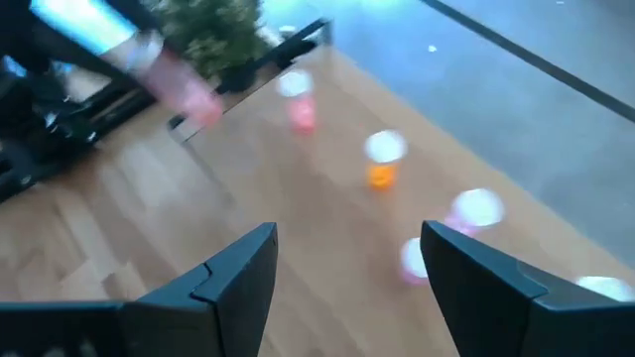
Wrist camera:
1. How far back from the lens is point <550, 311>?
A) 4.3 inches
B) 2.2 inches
B
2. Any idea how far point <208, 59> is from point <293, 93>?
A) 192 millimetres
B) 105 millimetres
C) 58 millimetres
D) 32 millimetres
A
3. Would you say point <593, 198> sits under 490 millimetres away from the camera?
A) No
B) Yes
A
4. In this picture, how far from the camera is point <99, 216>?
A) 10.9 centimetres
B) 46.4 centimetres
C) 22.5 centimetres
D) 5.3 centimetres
B
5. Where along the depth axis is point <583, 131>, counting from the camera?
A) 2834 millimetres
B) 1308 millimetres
B
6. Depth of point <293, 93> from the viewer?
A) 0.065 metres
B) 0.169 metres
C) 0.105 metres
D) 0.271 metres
D
